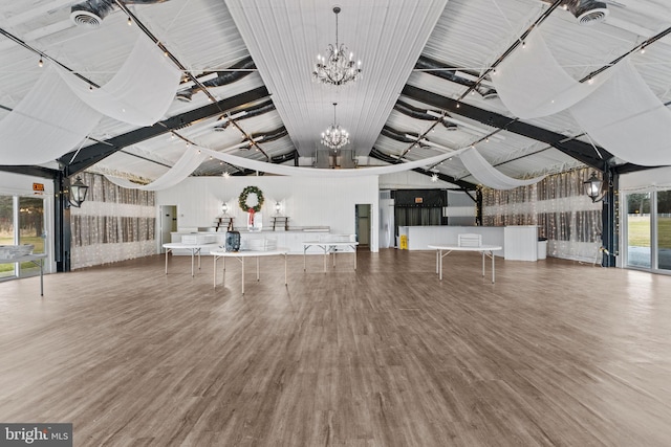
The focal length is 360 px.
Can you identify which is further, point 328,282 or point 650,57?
point 328,282

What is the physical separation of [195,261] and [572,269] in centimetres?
1057

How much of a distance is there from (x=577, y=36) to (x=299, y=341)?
17.8 ft

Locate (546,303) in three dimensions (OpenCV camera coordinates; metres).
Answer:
(2.99, 1.13, 5.04)

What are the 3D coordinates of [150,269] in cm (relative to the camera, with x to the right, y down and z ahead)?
(-472, 118, 909)

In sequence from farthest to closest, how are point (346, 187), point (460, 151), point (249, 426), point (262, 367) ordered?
point (346, 187) → point (460, 151) → point (262, 367) → point (249, 426)

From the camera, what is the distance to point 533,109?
16.0ft

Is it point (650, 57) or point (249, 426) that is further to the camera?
point (650, 57)

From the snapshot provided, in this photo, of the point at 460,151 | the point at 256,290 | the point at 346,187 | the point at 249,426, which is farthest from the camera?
the point at 346,187

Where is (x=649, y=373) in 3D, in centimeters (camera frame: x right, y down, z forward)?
(238, 113, 270)

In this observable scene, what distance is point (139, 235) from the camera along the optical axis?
1266 cm

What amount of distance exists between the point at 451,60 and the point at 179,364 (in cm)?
658

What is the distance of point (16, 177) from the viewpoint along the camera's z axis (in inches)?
300

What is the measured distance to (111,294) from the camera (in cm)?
582

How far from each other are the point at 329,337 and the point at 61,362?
2286 mm

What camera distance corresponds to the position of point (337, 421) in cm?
204

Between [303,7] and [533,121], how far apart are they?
601 centimetres

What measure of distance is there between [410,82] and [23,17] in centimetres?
675

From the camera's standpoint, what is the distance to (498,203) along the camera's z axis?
48.4ft

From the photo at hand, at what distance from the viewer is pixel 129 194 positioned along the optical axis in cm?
1194

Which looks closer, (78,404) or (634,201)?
(78,404)

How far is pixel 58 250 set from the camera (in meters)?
8.66

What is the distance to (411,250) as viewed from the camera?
14.1m
